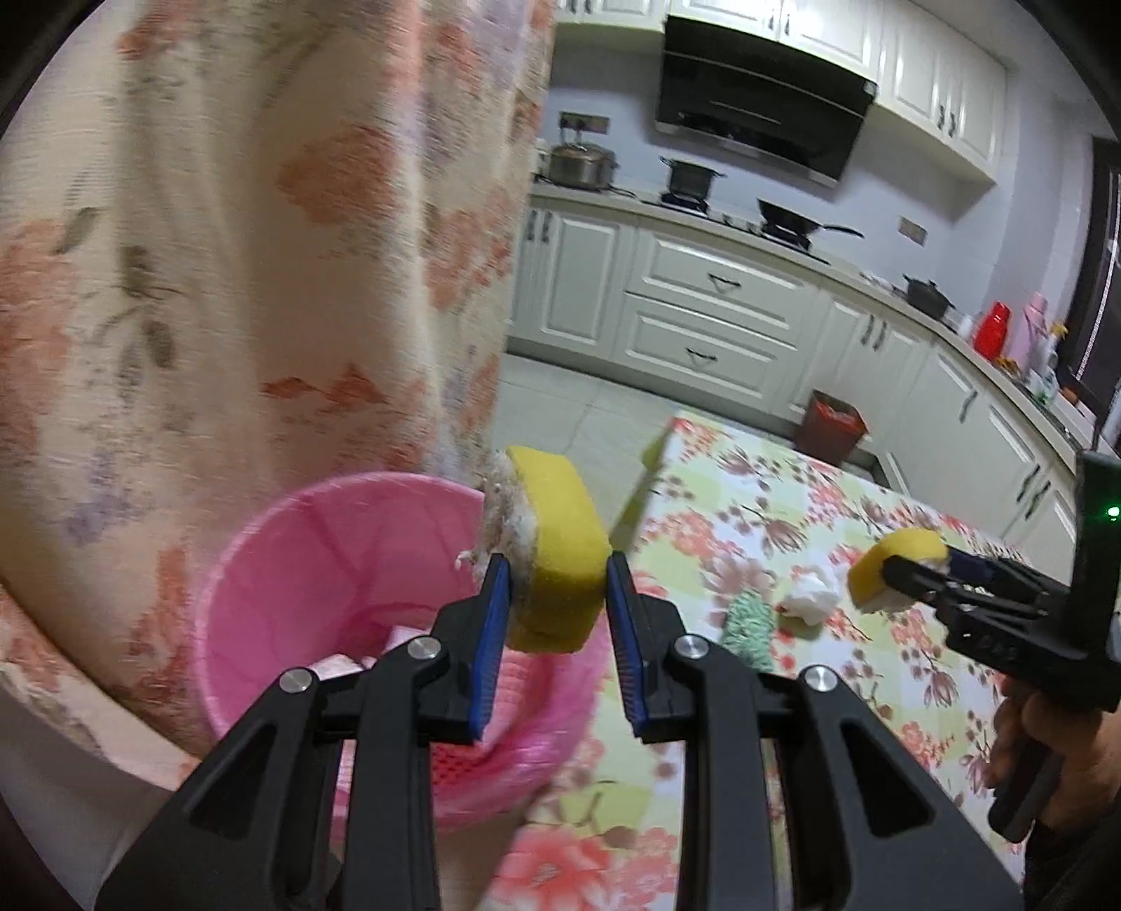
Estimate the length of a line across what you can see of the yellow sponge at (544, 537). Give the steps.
Real span ≈ 6.7 cm
Edge pixels: (529, 651), (556, 454)
Apparent span = √((556 − 529)² + (651 − 454)²) = 199 px
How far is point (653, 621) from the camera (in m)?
0.09
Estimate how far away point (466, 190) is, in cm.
36.3
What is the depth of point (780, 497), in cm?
46.4
